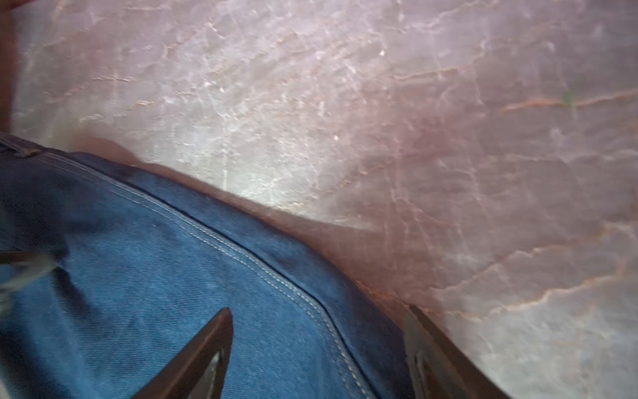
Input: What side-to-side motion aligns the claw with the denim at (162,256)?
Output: 4.6 inches left.
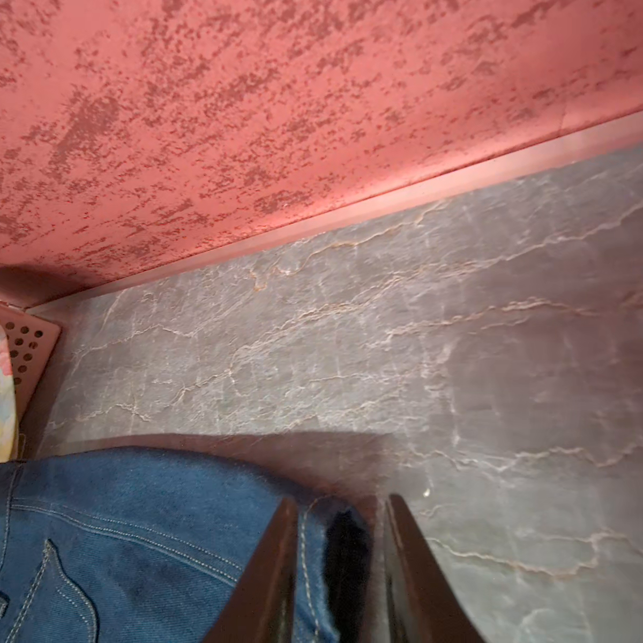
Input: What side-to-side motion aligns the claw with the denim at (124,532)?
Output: 5.7 inches left.
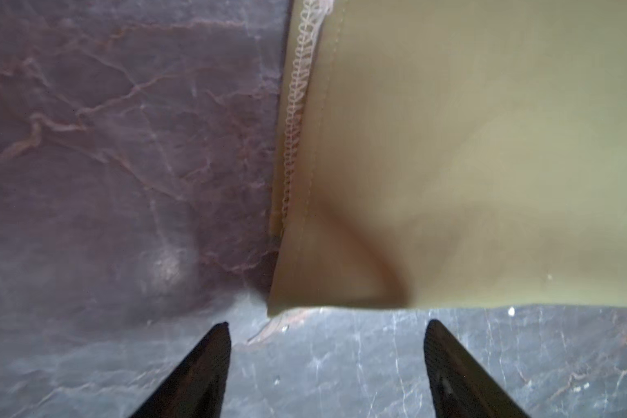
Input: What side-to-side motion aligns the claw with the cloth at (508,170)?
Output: 3.1 inches right.
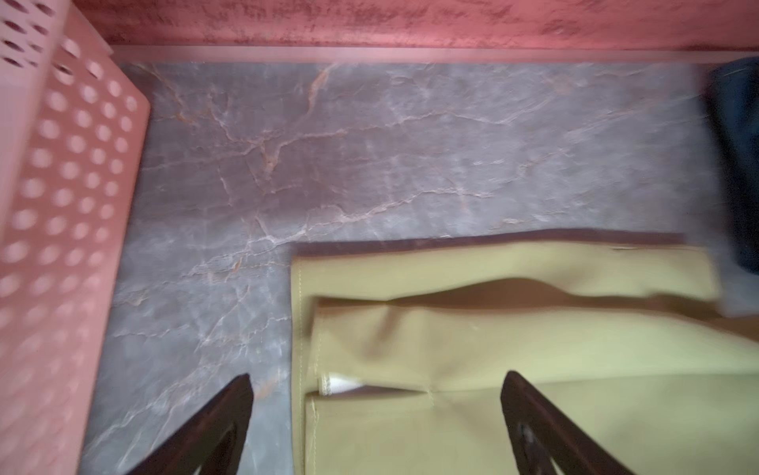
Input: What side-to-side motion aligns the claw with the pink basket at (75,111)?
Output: 6.5 inches left.
